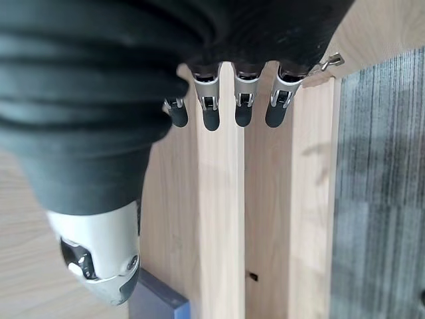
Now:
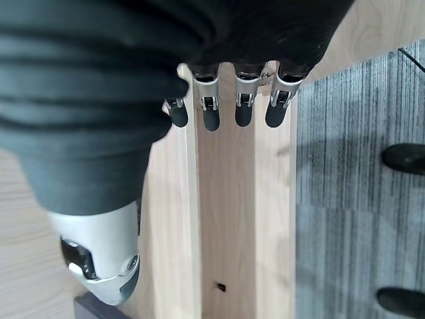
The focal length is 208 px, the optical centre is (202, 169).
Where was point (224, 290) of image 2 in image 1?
[256, 280]
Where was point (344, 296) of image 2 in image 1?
[384, 295]
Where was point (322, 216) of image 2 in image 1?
[364, 211]
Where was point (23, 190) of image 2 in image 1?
hidden
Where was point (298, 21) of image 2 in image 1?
on the gripper
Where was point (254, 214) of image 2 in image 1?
[290, 207]
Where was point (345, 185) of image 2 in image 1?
[392, 179]
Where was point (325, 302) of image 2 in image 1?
[363, 300]
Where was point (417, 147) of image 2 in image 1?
out of view
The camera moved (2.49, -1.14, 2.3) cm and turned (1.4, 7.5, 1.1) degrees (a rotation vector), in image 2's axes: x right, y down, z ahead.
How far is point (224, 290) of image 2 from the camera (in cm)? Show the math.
Same point in image 1: (256, 280)
Lens distortion: small
Without the rotation = (256, 280) rotated by (-1.4, -7.5, -1.1) degrees = (230, 283)
Disparity in y = 283 − 290 = -7 px, too small to triangulate
Depth ≈ 74.8 cm
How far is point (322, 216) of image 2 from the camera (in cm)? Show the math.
Same point in image 1: (364, 211)
Lens distortion: small
Without the rotation = (364, 211) rotated by (-1.4, -7.5, -1.1) degrees = (325, 210)
Disparity in y = 210 − 216 = -6 px, too small to triangulate
Depth ≈ 61.4 cm
